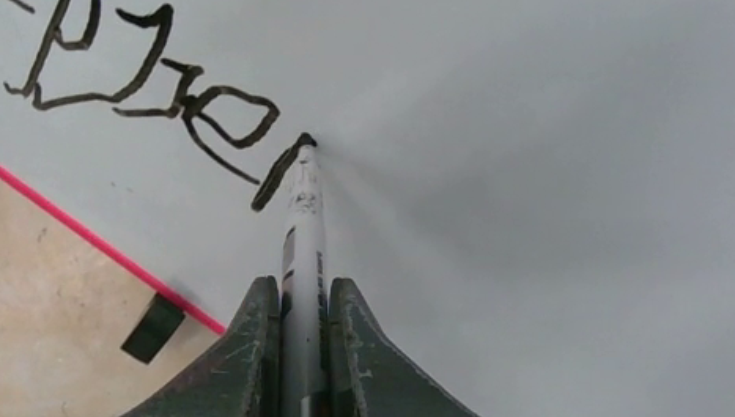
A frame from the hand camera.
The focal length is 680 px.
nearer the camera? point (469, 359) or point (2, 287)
point (469, 359)
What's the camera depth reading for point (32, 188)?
25.1 cm
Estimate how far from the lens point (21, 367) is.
28.4 cm
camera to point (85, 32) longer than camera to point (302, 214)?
yes
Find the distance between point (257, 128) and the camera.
19.5 cm
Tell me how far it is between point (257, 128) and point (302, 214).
4.6 cm
